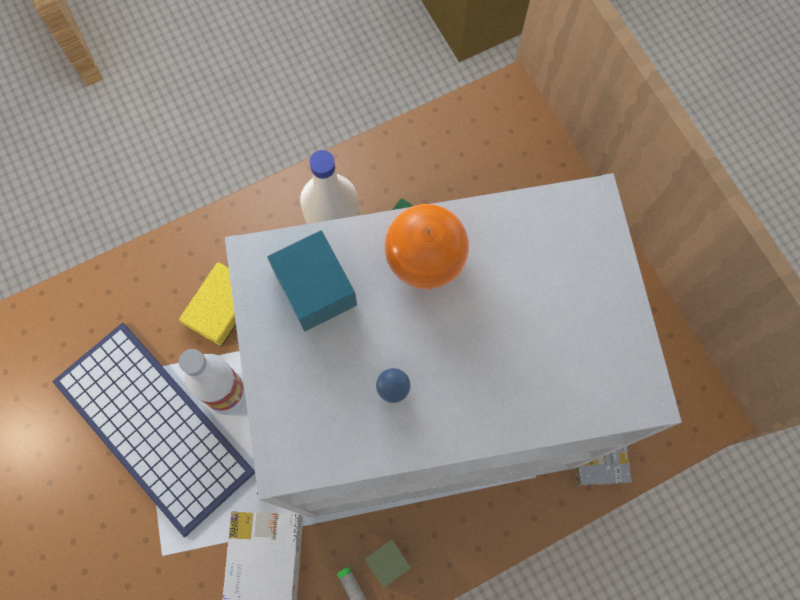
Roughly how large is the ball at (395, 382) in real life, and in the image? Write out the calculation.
Real size ≈ 3.0 cm
Edges: (381, 397), (405, 373)
Size in pixels = sqrt((405 - 381)^2 + (397 - 373)^2) = 34 px
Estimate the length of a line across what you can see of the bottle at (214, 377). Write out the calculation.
Real size ≈ 5.8 cm
Edges: (196, 396), (228, 364)
Size in pixels = sqrt((228 - 196)^2 + (396 - 364)^2) = 45 px
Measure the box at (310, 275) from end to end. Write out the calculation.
Real size ≈ 7.4 cm
Edges: (294, 243), (332, 317)
Size in pixels = sqrt((332 - 294)^2 + (317 - 243)^2) = 83 px
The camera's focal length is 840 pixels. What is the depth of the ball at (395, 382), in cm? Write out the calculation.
Depth = focal length * real size / size in pixels = 840 * 3.0 / 34 = 74.1 cm
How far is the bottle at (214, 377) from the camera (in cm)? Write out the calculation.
Depth = focal length * real size / size in pixels = 840 * 5.8 / 45 = 108.3 cm
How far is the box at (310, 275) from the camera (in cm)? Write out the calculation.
Depth = focal length * real size / size in pixels = 840 * 7.4 / 83 = 74.9 cm
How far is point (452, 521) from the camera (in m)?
1.184
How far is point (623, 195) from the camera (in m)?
1.270
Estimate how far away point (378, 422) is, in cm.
75.2
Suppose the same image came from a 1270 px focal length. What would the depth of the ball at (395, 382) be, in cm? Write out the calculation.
Depth = focal length * real size / size in pixels = 1270 * 3.0 / 34 = 112.1 cm
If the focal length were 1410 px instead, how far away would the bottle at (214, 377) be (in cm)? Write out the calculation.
Depth = focal length * real size / size in pixels = 1410 * 5.8 / 45 = 181.7 cm
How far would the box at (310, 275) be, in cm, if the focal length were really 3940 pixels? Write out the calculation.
Depth = focal length * real size / size in pixels = 3940 * 7.4 / 83 = 351.3 cm
